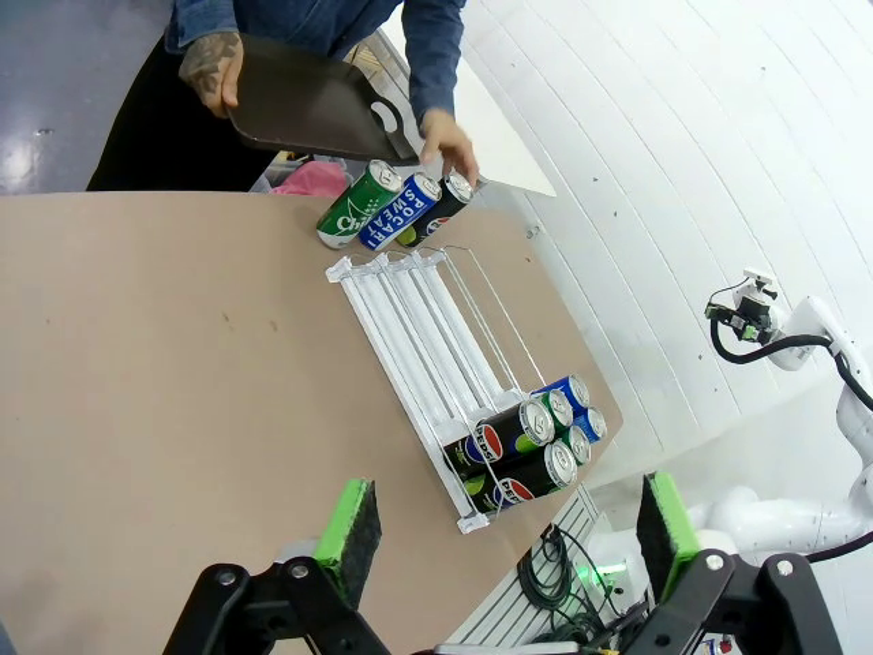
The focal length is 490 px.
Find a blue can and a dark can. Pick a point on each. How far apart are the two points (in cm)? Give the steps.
Blue can: pixel (419, 194), depth ≈ 67.4 cm
Dark can: pixel (456, 187), depth ≈ 70.4 cm
Gap in the image plane ≈ 5.6 cm
Depth gap = 70.4 − 67.4 = 3.0 cm
Straight-line distance = √(gap in the image plane² + depth gap²) = √(5.6² + 3.0²) = 6.4 cm
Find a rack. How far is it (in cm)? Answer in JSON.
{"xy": [453, 378], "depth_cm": 70.5}
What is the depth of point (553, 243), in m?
2.097
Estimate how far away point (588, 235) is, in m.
1.996
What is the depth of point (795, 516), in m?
0.694
